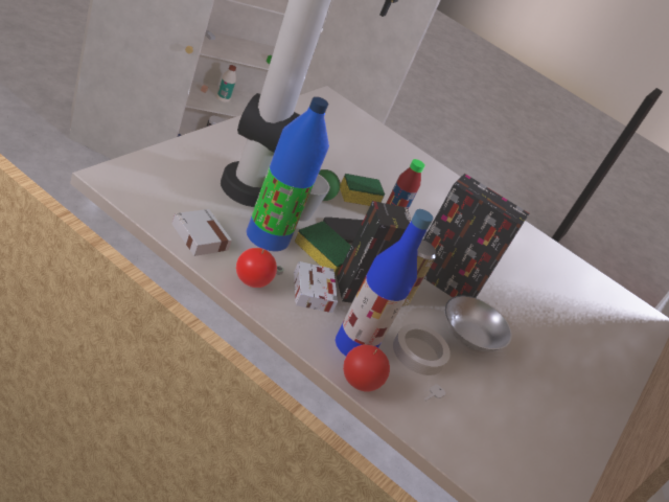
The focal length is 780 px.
In terms of distance to the camera, between the sponge located at (361, 189) and the box located at (370, 244) the larger belongs to the sponge.
Weighing point (342, 413) against point (364, 371) for camera distance, the nearer is point (364, 371).
Compared with point (2, 437), point (229, 175) is farther from the lens by 22 cm.
The distance from point (451, 311) to the box located at (370, 244) is 26 cm.
Measured in 3D, the distance from point (229, 175) to the sponge located at (361, 189) is 30 cm.
From the look of it, point (454, 198) is 149 cm from the camera.
From point (316, 304) to point (454, 198) it is 34 cm.
From the look of it, point (316, 304) is 141 cm from the camera.
